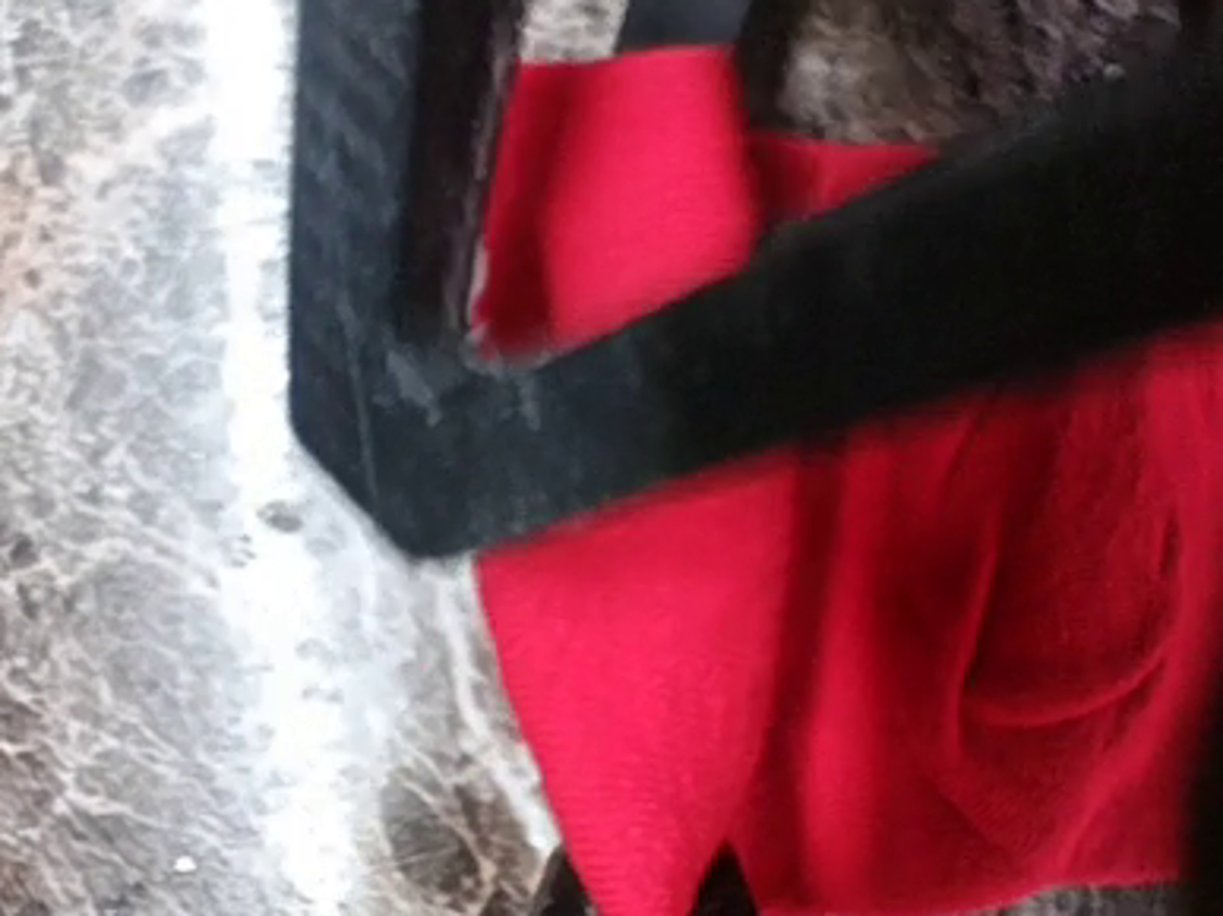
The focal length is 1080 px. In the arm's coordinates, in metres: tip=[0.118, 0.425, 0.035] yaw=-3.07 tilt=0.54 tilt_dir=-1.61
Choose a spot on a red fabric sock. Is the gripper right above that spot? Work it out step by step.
Red fabric sock: at (905, 658)
Where the gripper would land: (614, 740)
Offset right in the picture ≈ 0.028 m
Offset up in the picture ≈ 0.009 m
Picture right, in the arm's axes = (cos(yaw), sin(yaw)) = (cos(-3.07), sin(-3.07)) = (-0.997, -0.072)
Picture up, in the arm's axes = (-sin(yaw), cos(yaw)) = (0.072, -0.997)
Move = offset right × picture right + offset up × picture up = 0.028 × (-0.997, -0.072) + 0.009 × (0.072, -0.997) = (-0.027, -0.011) m
Target = tip + move = (0.118, 0.425) + (-0.027, -0.011) = (0.091, 0.414) m
Distance to move = √((-0.027)² + (-0.011)²) = 0.029 m
Lined up (within 0.02 m)? 0.029 ≥ 0.02, so no
